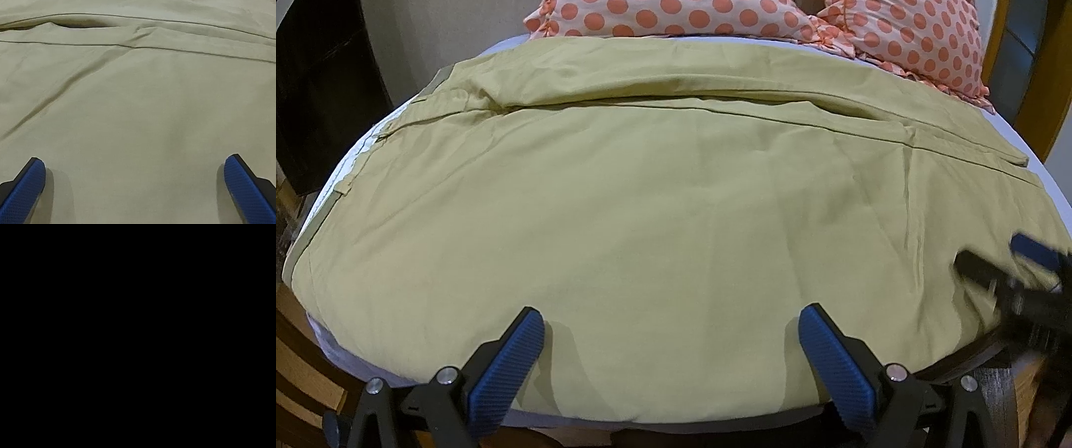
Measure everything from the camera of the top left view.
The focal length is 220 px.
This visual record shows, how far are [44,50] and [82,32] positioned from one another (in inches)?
1.67

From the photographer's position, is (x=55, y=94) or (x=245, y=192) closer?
(x=245, y=192)

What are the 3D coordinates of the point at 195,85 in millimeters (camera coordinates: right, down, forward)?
(43, -19, 154)

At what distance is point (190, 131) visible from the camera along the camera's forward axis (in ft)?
0.43

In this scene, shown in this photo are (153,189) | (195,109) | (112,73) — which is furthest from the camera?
(112,73)

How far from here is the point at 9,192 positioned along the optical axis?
75 mm

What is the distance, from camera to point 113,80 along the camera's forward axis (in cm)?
15.7

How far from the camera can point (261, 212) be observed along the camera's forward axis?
0.07 meters

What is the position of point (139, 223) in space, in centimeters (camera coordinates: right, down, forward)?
(0.1, 5.5, 9.6)

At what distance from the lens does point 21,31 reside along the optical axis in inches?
8.22

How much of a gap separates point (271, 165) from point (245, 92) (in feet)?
0.20

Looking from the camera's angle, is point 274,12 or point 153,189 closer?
point 153,189

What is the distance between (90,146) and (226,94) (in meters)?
0.10

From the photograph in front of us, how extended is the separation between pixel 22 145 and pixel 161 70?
0.11 m

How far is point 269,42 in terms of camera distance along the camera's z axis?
0.640ft

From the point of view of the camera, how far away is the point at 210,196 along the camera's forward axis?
0.10 meters

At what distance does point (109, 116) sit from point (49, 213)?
0.230ft

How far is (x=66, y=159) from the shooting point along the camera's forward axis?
0.385ft

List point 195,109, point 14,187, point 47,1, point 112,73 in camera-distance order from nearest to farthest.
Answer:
1. point 14,187
2. point 195,109
3. point 112,73
4. point 47,1

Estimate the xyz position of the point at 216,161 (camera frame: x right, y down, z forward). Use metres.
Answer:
(0.046, 0.029, 0.117)

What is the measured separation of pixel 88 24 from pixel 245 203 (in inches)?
8.25

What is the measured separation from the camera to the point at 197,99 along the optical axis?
14.5cm

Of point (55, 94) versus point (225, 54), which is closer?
point (55, 94)
